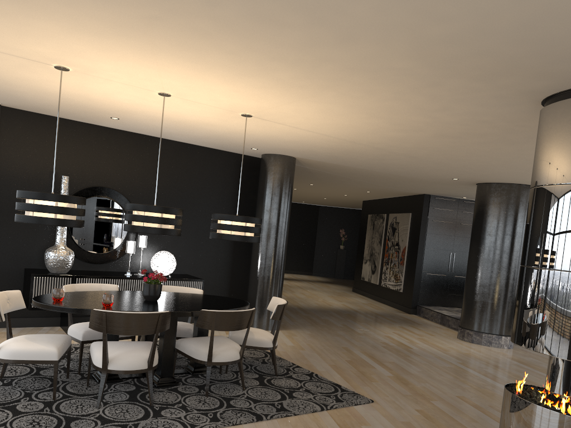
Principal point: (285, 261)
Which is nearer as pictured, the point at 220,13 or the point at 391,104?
the point at 220,13

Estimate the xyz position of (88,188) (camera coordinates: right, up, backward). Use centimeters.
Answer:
(-264, 97, -660)

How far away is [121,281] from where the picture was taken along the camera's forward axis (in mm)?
6398

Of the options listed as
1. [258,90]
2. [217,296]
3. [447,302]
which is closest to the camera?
[258,90]

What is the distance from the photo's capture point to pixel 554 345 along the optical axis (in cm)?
337

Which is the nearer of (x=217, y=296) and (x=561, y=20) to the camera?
(x=561, y=20)

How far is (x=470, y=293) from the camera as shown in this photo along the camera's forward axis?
27.8 feet

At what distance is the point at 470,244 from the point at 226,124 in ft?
16.4

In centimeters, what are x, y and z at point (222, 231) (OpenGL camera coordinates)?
(-65, 31, -508)

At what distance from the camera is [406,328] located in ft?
30.2

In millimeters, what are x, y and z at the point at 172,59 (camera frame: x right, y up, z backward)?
(-835, 1486, -3623)

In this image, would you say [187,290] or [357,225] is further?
[357,225]

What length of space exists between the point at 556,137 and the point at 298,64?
1890 millimetres

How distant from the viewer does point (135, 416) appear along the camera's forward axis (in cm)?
383

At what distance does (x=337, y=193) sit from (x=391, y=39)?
10.4 m

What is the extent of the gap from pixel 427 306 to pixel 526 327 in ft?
25.0

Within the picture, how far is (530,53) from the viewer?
2876 mm

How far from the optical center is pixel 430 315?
417 inches

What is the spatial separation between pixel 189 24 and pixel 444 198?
9159 mm

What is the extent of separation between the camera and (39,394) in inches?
160

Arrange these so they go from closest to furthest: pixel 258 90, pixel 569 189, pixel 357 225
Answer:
1. pixel 569 189
2. pixel 258 90
3. pixel 357 225

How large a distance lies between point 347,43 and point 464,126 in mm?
2184

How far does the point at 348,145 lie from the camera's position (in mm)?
6271
